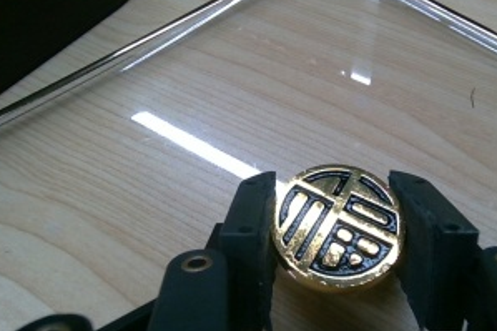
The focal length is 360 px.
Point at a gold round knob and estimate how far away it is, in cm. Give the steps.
Pixel: (338, 223)
Edge pixels: (275, 227), (403, 227)
Size in the image = 403 - 275 = 128 px
Actual size ≈ 2.9 cm
Distance = focal length × actual size / size in the image = 360 × 2.9 / 128 = 8.2 cm
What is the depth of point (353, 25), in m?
0.175
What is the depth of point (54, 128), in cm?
14.2
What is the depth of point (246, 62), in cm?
16.2
